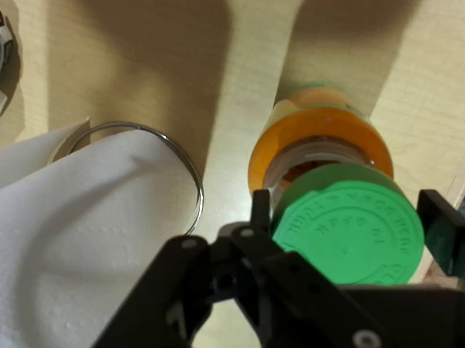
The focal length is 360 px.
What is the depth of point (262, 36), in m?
0.32
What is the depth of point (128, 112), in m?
0.36
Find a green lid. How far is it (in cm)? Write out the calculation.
Location: (347, 221)
Endpoints: (292, 183), (416, 267)
Apparent size = sqrt((416 - 292)^2 + (267 - 183)^2) = 150 px
Actual size: about 6.6 cm
Depth = focal length * actual size / apparent size = 360 * 6.6 / 150 = 15.8 cm
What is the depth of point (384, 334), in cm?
7.1
